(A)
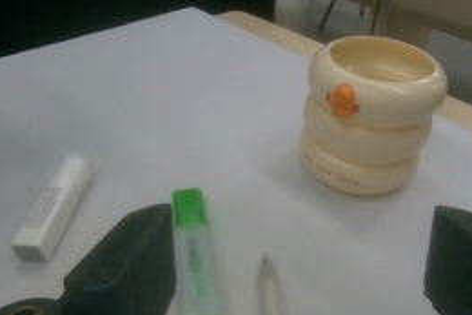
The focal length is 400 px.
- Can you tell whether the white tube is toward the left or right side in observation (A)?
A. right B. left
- B
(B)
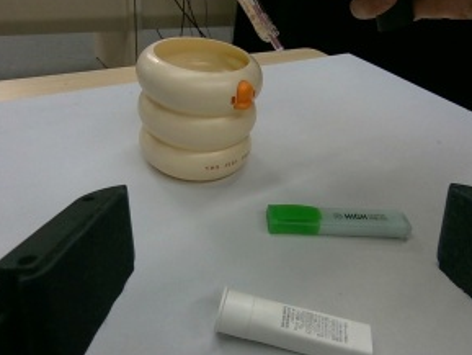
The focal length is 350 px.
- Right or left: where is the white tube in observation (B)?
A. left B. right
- B
